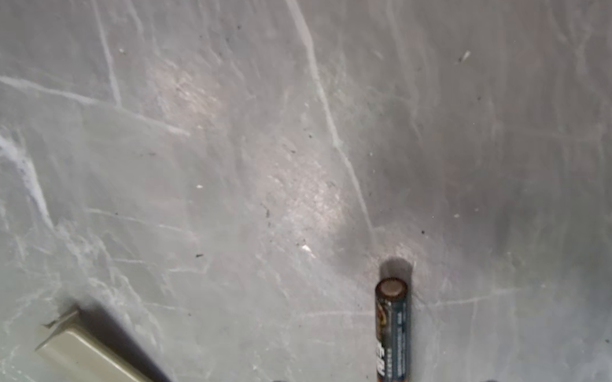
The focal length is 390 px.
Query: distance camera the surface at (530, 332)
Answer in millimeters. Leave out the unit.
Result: 111
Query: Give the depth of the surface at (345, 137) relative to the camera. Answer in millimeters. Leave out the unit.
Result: 106
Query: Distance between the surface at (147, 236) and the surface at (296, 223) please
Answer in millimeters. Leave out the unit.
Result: 51
